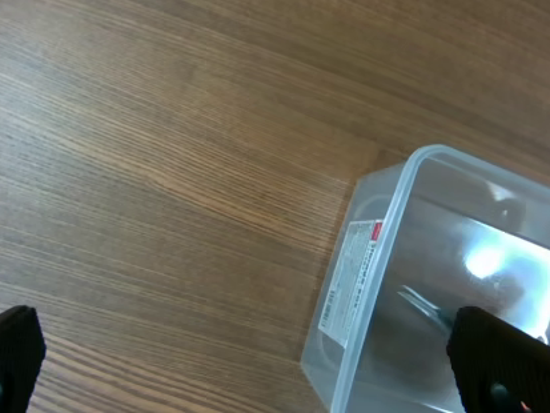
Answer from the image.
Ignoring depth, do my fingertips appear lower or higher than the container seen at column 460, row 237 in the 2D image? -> Lower
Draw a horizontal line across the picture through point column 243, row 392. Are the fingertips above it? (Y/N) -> Y
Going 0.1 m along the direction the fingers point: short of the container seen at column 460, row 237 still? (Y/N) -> Y
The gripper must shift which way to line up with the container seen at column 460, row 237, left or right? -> Right
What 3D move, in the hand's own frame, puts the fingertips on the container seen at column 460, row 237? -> Right 0.179 m, then down 0.136 m, then forward 0.234 m
